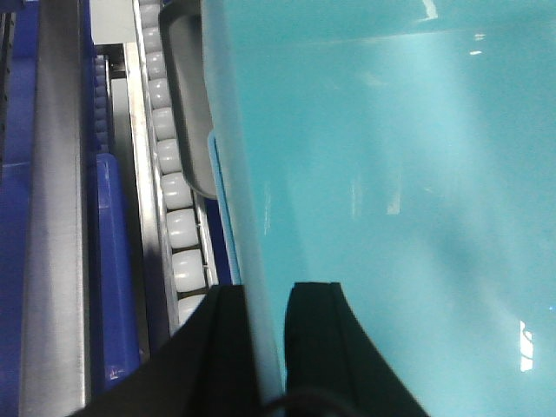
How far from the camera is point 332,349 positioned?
0.267 feet

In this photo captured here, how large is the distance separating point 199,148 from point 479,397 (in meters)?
0.299

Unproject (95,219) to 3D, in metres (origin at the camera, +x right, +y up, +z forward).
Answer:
(-0.135, -0.022, 0.342)

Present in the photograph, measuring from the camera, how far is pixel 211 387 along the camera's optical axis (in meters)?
0.073

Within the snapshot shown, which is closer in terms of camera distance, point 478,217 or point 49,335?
point 478,217

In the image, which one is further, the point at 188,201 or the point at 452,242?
the point at 188,201

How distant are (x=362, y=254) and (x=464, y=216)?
0.055 metres

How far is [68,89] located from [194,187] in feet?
0.467

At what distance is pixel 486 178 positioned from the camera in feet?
0.701

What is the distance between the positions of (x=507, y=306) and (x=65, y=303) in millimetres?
262

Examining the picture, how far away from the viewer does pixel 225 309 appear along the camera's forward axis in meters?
0.096

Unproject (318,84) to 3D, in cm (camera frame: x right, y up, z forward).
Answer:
(2.6, 5.4, 21.7)

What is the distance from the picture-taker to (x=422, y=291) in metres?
0.201

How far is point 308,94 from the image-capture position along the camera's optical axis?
217 millimetres

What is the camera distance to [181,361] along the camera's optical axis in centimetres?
7.7

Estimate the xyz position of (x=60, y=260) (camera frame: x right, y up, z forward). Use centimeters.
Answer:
(-14.3, -4.8, 30.0)

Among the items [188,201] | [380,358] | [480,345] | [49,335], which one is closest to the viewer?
[380,358]

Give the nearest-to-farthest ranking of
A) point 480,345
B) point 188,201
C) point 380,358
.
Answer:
1. point 380,358
2. point 480,345
3. point 188,201

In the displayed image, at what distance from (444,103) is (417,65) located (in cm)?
2.4

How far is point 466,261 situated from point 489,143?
0.060 meters

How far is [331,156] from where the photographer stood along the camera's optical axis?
0.680 feet

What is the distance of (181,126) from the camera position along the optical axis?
0.417 m
